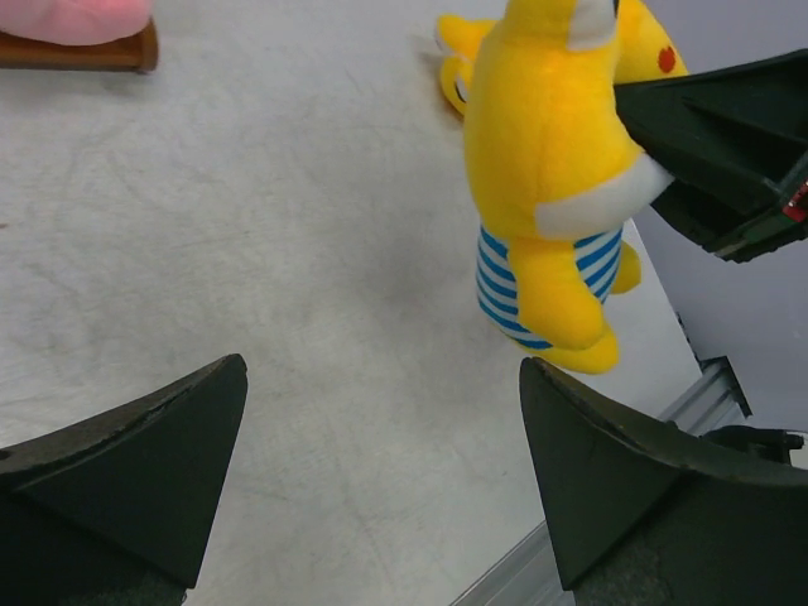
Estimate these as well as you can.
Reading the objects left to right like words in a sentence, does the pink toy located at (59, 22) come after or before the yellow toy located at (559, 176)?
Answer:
before
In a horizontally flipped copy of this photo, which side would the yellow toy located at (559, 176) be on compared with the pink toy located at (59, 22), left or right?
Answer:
left
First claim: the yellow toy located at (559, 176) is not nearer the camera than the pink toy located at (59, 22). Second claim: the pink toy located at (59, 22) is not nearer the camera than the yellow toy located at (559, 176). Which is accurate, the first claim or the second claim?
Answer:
the second claim
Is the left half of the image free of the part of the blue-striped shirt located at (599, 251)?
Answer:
yes
